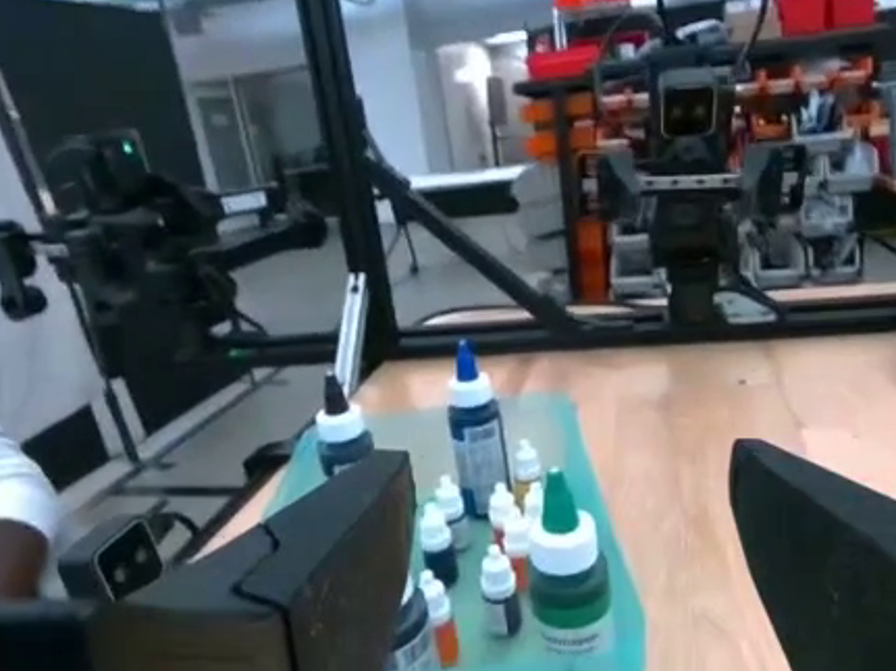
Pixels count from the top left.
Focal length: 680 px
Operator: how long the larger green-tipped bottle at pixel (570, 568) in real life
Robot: I'd say 0.070 m.
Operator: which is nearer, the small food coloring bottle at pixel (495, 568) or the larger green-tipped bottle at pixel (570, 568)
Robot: The larger green-tipped bottle is nearer.
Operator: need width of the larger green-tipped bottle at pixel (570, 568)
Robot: About 0.029 m.
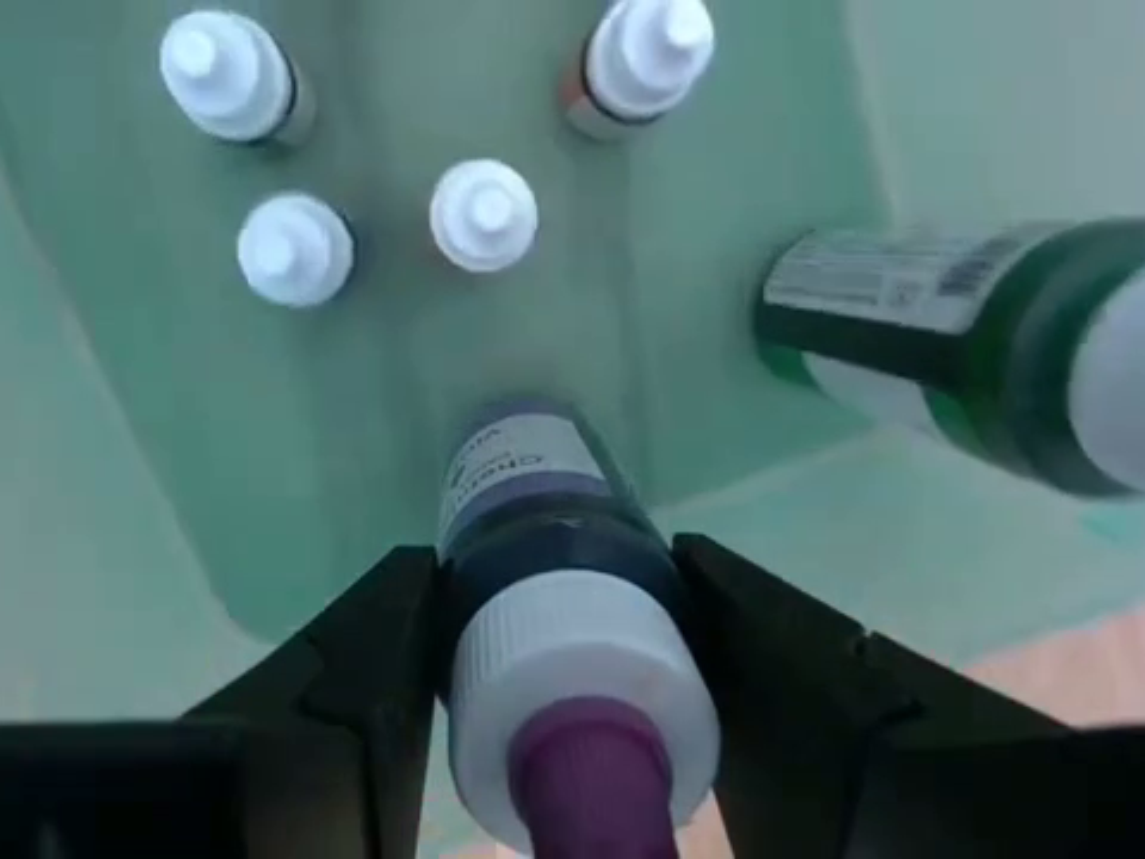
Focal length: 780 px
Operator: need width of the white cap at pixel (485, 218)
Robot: About 0.019 m.
